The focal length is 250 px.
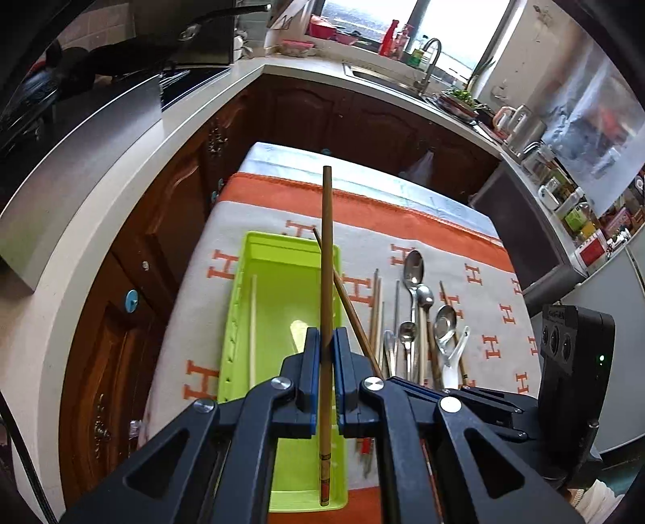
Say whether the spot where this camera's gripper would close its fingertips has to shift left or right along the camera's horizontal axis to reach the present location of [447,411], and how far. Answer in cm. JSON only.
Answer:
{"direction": "right", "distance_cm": 4.0}

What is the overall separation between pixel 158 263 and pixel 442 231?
0.567 meters

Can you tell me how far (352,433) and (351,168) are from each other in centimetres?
52.9

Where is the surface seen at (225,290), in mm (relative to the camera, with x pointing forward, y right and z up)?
(289, -118, -20)

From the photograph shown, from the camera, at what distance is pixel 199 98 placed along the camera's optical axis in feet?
1.217

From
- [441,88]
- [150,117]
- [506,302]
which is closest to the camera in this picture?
[150,117]

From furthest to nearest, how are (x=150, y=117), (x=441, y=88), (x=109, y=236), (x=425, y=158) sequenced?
1. (x=441, y=88)
2. (x=425, y=158)
3. (x=150, y=117)
4. (x=109, y=236)

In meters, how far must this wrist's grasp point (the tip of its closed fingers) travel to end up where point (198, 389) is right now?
0.180

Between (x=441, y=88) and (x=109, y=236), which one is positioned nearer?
(x=109, y=236)

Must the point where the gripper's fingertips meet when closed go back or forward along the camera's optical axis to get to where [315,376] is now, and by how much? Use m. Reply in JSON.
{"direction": "back", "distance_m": 0.043}

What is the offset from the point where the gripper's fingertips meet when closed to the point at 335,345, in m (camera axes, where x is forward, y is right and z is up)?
(-0.024, 0.007, 0.003)

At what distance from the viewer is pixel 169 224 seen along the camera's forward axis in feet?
1.345

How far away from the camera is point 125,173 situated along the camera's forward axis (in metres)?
0.223

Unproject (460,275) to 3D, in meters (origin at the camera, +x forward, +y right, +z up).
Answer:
(0.416, 0.262, -0.004)

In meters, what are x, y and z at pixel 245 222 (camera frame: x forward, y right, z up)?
(0.351, -0.112, 0.076)

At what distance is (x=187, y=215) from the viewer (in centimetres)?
49.1

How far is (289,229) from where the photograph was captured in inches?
14.32

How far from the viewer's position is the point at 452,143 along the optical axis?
2.790 ft

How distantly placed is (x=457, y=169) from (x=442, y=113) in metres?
0.274

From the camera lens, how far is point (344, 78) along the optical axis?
2.245 feet

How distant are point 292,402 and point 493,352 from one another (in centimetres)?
42.2

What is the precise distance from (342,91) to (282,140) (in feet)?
1.051

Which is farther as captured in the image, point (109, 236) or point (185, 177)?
point (185, 177)

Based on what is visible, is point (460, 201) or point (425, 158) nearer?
point (425, 158)

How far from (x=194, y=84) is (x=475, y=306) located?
0.773m

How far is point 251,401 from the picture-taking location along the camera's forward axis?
0.070 meters

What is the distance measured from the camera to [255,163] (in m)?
0.438
